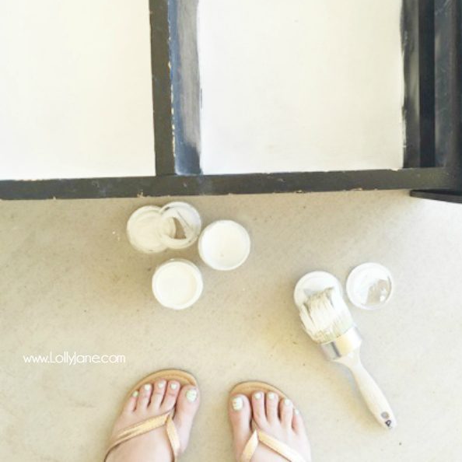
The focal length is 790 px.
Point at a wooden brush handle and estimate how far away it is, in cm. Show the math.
Pixel: (373, 396)
Edge pixels: (352, 362), (392, 428)
Size in pixels = √((392 - 352)² + (428 - 362)²) = 77 px
Physical size ≈ 10.4 cm
Distance = focal length × physical size / size in pixels = 790 × 10.4 / 77 = 106.7 cm
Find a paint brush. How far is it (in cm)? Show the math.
Pixel: (343, 347)
Edge pixels: (313, 294), (391, 428)
Size in pixels = √((391 - 313)² + (428 - 294)²) = 155 px
Physical size ≈ 20.3 cm
Distance = focal length × physical size / size in pixels = 790 × 20.3 / 155 = 103.5 cm
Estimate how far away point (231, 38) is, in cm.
98.5
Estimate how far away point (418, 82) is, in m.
0.919
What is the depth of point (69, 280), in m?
1.073
